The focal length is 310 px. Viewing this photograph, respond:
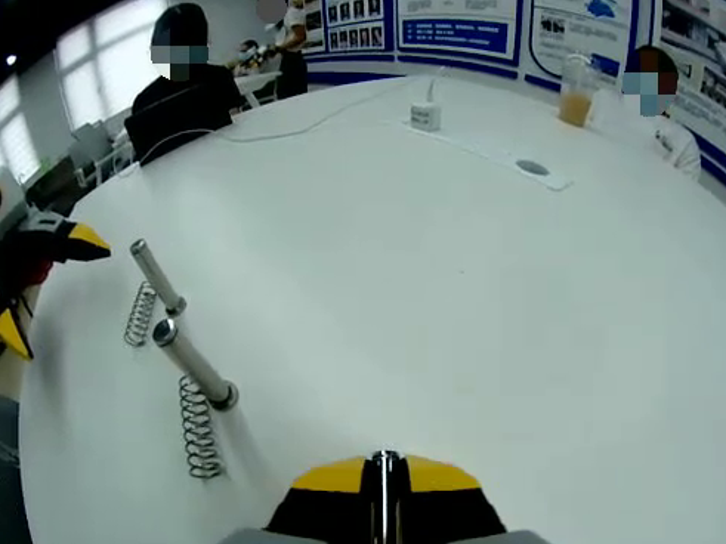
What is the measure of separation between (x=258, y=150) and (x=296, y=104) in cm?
32.7

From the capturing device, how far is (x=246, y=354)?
16.0 centimetres

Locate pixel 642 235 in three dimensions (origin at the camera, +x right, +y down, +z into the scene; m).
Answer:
(0.281, -0.050, 0.221)

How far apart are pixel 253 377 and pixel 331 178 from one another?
22.1 cm

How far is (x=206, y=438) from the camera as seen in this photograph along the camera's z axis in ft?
0.41

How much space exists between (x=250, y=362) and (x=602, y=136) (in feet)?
2.53

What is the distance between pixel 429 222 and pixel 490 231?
0.05 m

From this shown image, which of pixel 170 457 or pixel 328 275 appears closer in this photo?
pixel 170 457

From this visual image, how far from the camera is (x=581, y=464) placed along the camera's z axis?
0.10 metres

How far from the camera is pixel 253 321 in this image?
6.97 inches

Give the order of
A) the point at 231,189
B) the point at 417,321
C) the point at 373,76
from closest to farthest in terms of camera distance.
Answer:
the point at 417,321 → the point at 231,189 → the point at 373,76

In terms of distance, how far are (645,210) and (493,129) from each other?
10.39 inches

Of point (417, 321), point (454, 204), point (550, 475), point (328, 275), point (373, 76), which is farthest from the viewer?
point (373, 76)

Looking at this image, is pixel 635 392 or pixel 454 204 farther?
pixel 454 204

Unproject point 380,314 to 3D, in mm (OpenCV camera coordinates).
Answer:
(10, 24, 173)

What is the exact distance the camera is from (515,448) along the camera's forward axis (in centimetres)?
10.9

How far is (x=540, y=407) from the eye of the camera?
0.398 ft

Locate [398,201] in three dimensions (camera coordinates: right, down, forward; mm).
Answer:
(30, -61, 263)

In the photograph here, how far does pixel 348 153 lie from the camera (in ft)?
1.18

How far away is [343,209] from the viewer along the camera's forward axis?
260 mm

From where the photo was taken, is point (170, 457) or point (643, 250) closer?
point (170, 457)

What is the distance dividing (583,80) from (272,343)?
74.8cm

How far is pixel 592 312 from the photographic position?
6.27 inches
